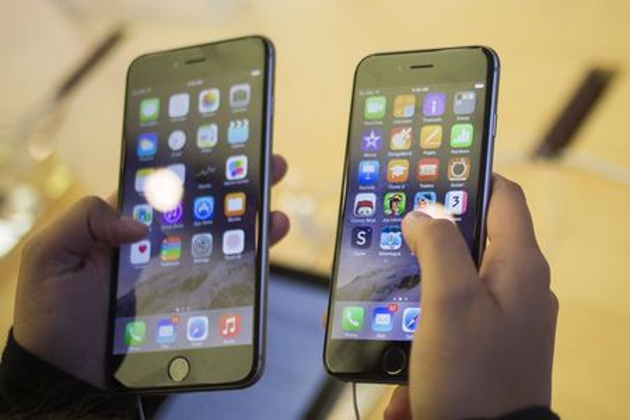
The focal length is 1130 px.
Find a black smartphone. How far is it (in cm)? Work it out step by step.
Position in the image: (195, 219)
Endpoints: (181, 389), (209, 45)
Size in pixels = √((209 − 181)² + (389 − 45)²) = 345 px
True size ≈ 15.6 cm
Depth = focal length × true size ÷ size in pixels = 1130 × 15.6 ÷ 345 = 51.1 cm
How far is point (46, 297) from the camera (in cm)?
50.5
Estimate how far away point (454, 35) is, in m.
0.639
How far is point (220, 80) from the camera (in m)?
0.522
